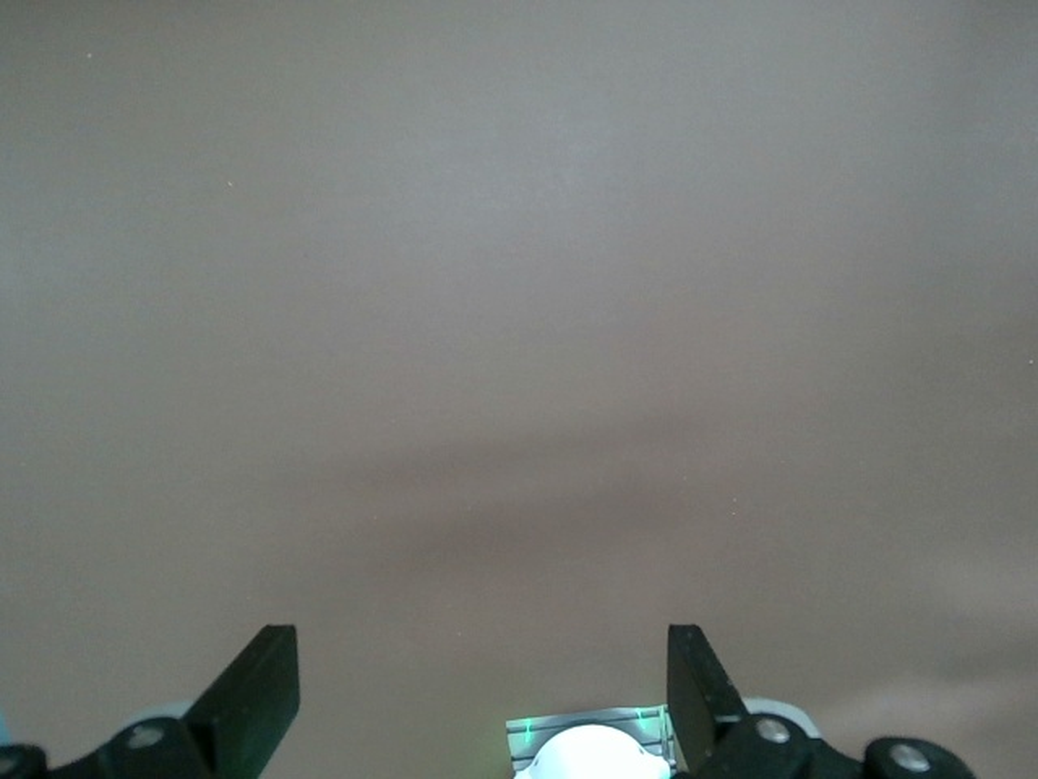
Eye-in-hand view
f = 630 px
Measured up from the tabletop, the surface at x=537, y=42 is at 0.00m.
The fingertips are 0.50m off the tabletop.
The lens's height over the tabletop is 0.65m.
